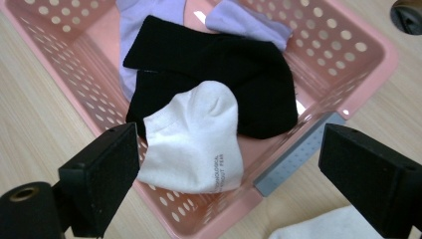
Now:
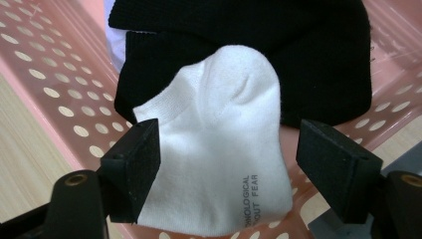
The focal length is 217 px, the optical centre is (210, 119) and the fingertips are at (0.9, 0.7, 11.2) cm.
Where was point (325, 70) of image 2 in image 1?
[268, 99]
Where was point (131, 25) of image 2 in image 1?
[141, 66]
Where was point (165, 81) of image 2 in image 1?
[164, 102]
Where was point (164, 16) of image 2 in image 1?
[165, 62]
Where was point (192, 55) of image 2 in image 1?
[183, 86]
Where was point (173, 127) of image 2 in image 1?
[170, 130]
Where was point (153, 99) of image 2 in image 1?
[157, 112]
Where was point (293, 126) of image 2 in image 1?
[249, 136]
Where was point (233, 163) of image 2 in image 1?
[209, 150]
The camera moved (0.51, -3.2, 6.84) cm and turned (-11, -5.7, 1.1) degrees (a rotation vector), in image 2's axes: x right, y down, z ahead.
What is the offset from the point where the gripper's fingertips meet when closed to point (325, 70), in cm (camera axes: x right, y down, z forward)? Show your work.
In image 1: (268, 99)
Lens distortion: small
Corrected for the turn = (268, 99) rotated by (11, 5.7, -1.1) degrees = (294, 53)
Disparity in x = 294 - 325 = -31 px
Pixels from centre = 294 - 210 = 84 px
Depth = (focal length × move right - pixels from centre × move ahead) / disparity = (217 × 0.51 - 84 × 6.84) / (-31) = (110.67 - 574.56) / (-31) = -463.89 / (-31) = 15.0 cm
Right of the camera = (x - centre x) × depth / focal length = (325 - 210) × 15.0 / 217 = 7.9 cm
Down from the camera = (y - centre y) × depth / focal length = (70 - 119) × 15.0 / 217 = -3.4 cm
From the fingertips = (right, down, depth) - fingertips = (7.9, -3.4, 15.0) - (0.9, 0.7, 11.2) = (7.0, -4.1, 3.8) cm
If I closed now, would that point be between the fingertips? no
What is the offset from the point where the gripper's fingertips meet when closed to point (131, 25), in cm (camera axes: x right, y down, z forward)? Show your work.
In image 1: (141, 66)
Lens distortion: small
Corrected for the turn = (141, 66) rotated by (11, 5.7, -1.1) degrees = (159, 22)
Disparity in x = 159 - 131 = 28 px
Pixels from centre = 159 - 210 = -51 px
Depth = (focal length × move right - pixels from centre × move ahead) / disparity = (217 × 0.51 - (-51) × 6.84) / 28 = (110.67 - (-348.84)) / 28 = 459.51 / 28 = 16.4 cm
Right of the camera = (x - centre x) × depth / focal length = (131 - 210) × 16.4 / 217 = -6.0 cm
Down from the camera = (y - centre y) × depth / focal length = (25 - 119) × 16.4 / 217 = -7.1 cm
From the fingertips = (right, down, depth) - fingertips = (-6.0, -7.1, 16.4) - (0.9, 0.7, 11.2) = (-6.9, -7.8, 5.2) cm
If I closed now, would that point be between the fingertips? no
